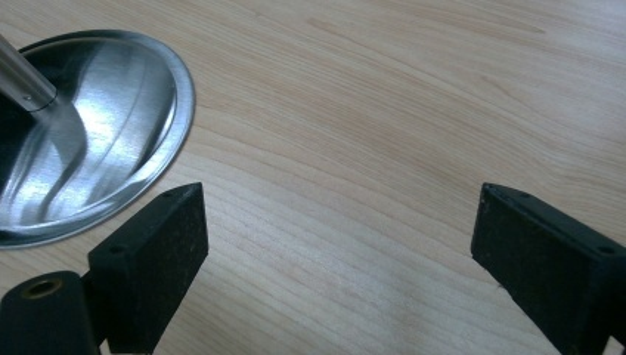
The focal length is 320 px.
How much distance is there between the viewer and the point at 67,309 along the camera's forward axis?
5.3 cm

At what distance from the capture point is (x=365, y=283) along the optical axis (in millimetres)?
138

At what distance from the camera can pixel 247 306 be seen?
135mm

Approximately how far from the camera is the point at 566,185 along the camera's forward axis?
156 mm

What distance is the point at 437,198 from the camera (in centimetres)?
15.4

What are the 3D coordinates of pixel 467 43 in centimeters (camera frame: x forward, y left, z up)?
(20.3, -9.9, 8.5)

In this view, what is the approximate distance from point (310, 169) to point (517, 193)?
9.6cm

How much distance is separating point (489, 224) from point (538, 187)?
0.091m

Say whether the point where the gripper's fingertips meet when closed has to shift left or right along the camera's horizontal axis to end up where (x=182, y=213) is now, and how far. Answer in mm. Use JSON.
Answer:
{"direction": "left", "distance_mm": 42}

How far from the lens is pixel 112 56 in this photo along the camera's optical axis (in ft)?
0.657

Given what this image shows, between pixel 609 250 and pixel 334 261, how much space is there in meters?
0.096

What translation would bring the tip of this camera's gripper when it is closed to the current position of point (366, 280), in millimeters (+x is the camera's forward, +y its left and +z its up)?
(26, -15, -38)

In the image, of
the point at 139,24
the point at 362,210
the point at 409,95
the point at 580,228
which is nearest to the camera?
the point at 580,228

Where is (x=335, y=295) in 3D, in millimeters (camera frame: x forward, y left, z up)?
(136, -10, -50)

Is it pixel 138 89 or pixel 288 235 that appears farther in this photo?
pixel 138 89

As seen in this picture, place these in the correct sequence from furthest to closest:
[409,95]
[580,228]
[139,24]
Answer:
1. [139,24]
2. [409,95]
3. [580,228]

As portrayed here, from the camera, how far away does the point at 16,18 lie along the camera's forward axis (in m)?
0.228

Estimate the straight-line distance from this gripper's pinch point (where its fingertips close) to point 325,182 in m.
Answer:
0.048

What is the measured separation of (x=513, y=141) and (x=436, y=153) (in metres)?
0.042

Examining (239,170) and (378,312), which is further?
(239,170)

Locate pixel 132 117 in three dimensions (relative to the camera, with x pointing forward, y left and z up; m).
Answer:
(0.179, 0.101, 0.033)

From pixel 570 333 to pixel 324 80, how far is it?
161mm

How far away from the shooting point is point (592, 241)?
0.064m

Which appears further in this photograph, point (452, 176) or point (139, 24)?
point (139, 24)

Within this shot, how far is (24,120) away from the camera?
0.178 m

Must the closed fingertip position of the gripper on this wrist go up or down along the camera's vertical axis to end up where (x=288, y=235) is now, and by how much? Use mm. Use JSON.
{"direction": "down", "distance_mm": 20}

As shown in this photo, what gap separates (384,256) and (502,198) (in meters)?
0.068
